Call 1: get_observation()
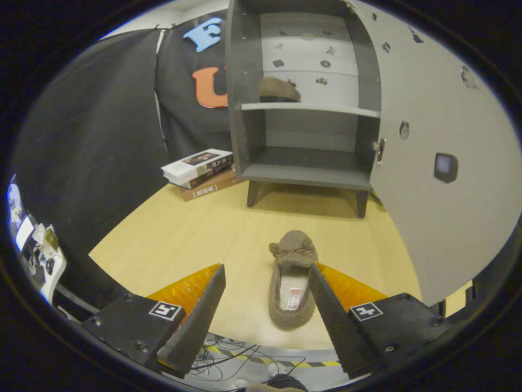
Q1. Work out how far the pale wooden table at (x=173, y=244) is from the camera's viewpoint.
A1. Measured from the camera, the pale wooden table at (x=173, y=244) is 40.5 cm away.

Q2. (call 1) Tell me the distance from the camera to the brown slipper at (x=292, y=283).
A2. The brown slipper at (x=292, y=283) is at a depth of 27.7 cm.

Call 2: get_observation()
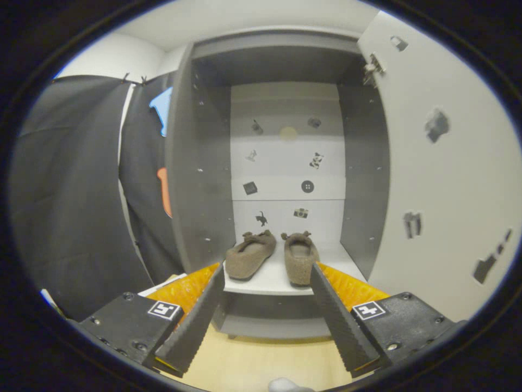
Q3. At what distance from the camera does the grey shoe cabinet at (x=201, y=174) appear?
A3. From the lens, the grey shoe cabinet at (x=201, y=174) is about 33.5 cm away.

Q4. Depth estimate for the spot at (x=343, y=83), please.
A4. Seen from the camera, the spot at (x=343, y=83) lies at a depth of 39.3 cm.

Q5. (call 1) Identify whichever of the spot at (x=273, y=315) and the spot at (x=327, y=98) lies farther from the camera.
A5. Of the spot at (x=273, y=315) and the spot at (x=327, y=98), the one farther from the camera is the spot at (x=327, y=98).

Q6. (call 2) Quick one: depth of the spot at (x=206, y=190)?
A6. The picture puts the spot at (x=206, y=190) at a depth of 35.8 cm.

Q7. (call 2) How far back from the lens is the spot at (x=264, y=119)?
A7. The camera is separated from the spot at (x=264, y=119) by 50.4 cm.

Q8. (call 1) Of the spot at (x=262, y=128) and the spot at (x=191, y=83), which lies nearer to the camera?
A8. Of the spot at (x=262, y=128) and the spot at (x=191, y=83), the shallower in depth is the spot at (x=262, y=128).

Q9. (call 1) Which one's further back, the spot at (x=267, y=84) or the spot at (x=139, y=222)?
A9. Checking the spot at (x=267, y=84) against the spot at (x=139, y=222), the farther from the camera turns out to be the spot at (x=139, y=222).

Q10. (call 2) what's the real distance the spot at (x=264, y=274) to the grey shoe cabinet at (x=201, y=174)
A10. Straight-line distance, the spot at (x=264, y=274) to the grey shoe cabinet at (x=201, y=174): 28.4 cm.

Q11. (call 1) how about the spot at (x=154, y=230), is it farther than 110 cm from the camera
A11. nope

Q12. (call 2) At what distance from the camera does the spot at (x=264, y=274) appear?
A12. The distance from the camera to the spot at (x=264, y=274) is 36.9 cm.

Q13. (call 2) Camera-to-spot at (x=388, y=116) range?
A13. The estimated depth of the spot at (x=388, y=116) from the camera is 21.2 cm.

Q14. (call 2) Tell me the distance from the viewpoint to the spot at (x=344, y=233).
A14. The picture puts the spot at (x=344, y=233) at a depth of 47.7 cm.

